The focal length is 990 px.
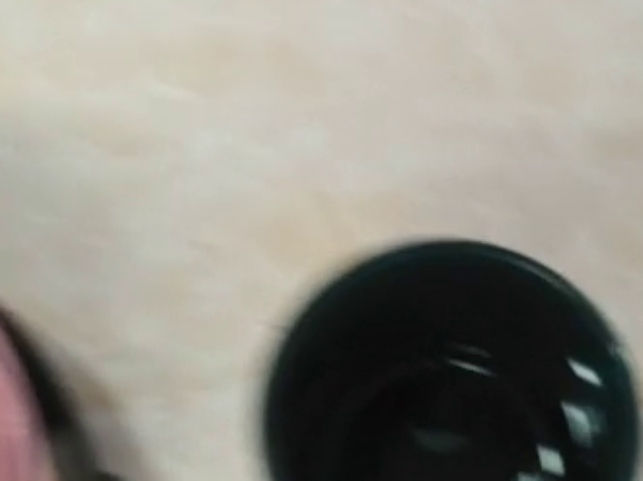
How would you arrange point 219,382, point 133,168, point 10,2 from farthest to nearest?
point 10,2 > point 133,168 > point 219,382

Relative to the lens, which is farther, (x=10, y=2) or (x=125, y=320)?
(x=10, y=2)

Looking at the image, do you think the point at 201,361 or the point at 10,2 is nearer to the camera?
the point at 201,361

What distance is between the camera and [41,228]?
0.340m

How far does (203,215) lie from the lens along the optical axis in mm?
338

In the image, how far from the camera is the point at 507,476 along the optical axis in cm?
29.6

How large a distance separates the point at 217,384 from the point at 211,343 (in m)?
0.014

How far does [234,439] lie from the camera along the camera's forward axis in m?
0.308

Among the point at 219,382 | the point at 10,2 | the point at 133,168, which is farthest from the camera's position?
the point at 10,2

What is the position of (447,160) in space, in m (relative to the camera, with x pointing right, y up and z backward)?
(0.043, 0.028, -0.341)

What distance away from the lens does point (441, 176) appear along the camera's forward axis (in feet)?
1.111

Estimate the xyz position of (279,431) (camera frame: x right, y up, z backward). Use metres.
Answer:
(-0.010, -0.045, -0.233)

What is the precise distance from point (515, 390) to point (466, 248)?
0.081 meters

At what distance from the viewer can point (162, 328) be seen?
1.062 feet

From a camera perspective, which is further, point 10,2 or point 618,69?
point 10,2

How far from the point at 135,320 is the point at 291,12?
130mm

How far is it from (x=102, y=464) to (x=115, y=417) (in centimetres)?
1.5

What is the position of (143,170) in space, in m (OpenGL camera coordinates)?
(-0.063, 0.024, -0.347)

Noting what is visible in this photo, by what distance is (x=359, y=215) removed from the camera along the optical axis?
0.335m

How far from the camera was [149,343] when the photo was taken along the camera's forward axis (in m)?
0.322

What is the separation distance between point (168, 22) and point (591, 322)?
0.705ft

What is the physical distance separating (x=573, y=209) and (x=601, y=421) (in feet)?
0.368

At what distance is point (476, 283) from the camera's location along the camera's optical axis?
0.805 feet
